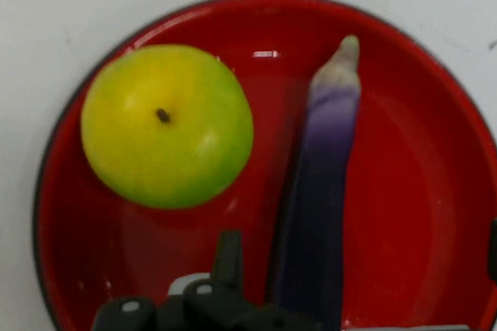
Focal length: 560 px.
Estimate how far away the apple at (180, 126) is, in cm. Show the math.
Actual size ~ 8.0 cm
Edge pixels: (81, 126), (252, 126)
Apparent size = 252 - 81 = 171 px
Distance from the camera = focal length * actual size / apparent size = 560 * 8.0 / 171 = 26.2 cm
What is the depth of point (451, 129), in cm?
30.8
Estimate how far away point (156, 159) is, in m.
0.251
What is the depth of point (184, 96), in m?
0.255
